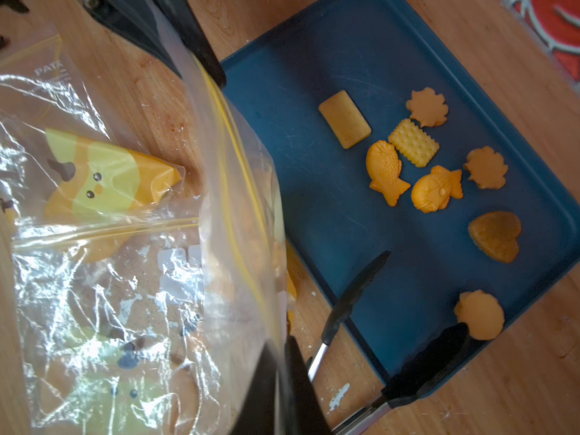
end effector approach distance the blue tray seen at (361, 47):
11.1 inches
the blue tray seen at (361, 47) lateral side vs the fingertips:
right
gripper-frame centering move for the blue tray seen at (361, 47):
right by 3.7 inches, then up by 4.8 inches
